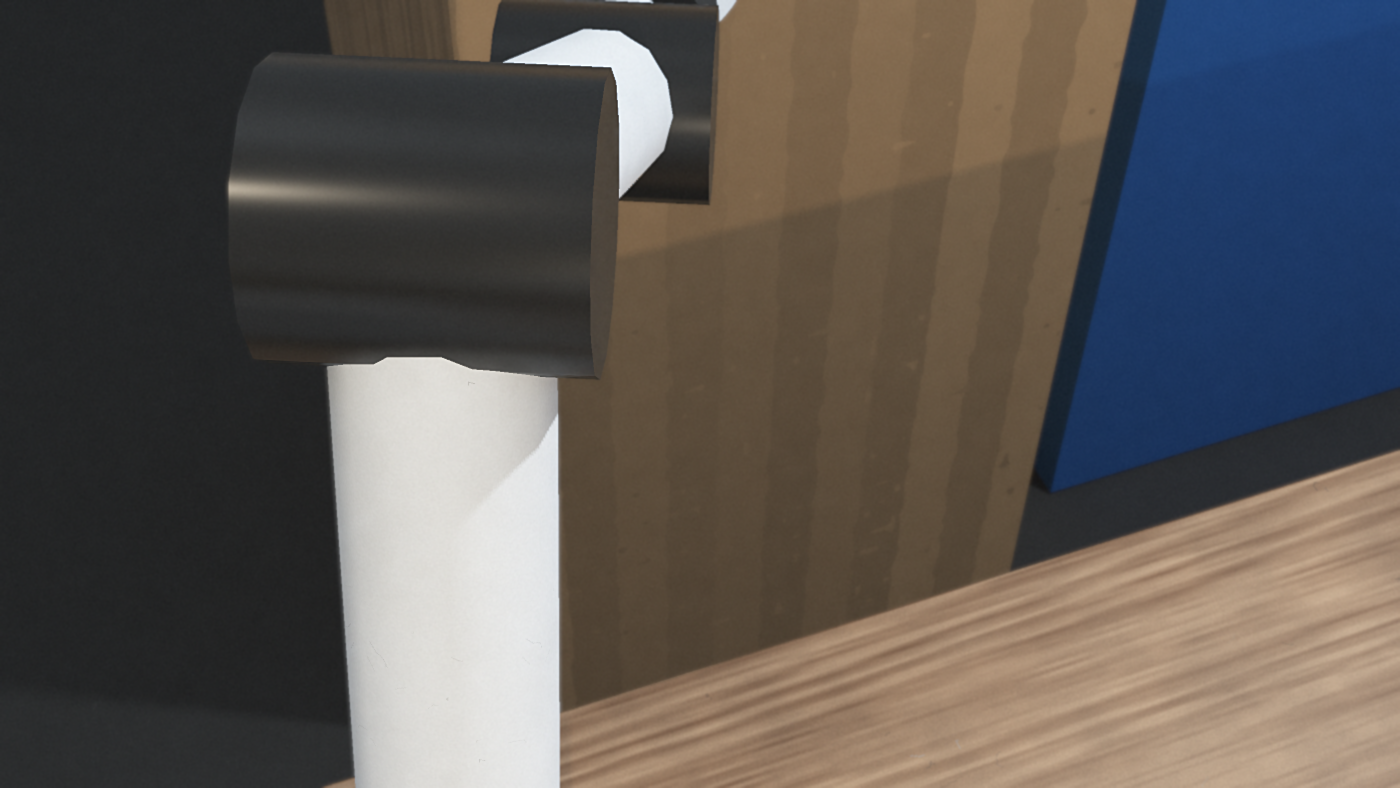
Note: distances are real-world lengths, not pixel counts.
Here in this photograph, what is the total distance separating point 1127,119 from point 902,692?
0.98m

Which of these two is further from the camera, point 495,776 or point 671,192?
point 671,192

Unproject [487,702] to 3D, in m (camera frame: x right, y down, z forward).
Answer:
(-0.053, 0.077, 0.466)

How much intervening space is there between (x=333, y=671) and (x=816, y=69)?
0.85 meters

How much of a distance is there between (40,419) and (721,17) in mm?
1384

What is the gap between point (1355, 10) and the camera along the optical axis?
1617 mm

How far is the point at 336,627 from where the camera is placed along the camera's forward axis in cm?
187.0

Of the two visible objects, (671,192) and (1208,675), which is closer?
(671,192)

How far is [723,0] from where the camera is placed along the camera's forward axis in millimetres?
899

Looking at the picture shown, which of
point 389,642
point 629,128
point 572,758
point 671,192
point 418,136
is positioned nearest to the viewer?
point 418,136

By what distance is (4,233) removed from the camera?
7.382 feet

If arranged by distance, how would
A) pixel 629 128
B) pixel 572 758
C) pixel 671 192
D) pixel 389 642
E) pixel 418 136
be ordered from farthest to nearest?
pixel 572 758, pixel 671 192, pixel 629 128, pixel 389 642, pixel 418 136

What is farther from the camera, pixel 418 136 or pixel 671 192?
pixel 671 192

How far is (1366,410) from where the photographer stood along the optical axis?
2.08 meters

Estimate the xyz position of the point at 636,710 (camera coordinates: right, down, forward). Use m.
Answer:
(-0.026, 0.129, 0.761)

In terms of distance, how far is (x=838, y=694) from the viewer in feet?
2.52

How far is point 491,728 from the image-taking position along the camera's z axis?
470 millimetres

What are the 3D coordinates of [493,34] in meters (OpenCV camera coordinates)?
(-0.072, -0.125, 0.653)

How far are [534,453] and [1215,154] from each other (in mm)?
1361

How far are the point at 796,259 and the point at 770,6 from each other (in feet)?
0.80

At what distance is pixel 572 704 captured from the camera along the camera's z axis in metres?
1.76

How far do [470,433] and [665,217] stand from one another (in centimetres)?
93.0

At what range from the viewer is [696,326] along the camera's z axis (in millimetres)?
1445
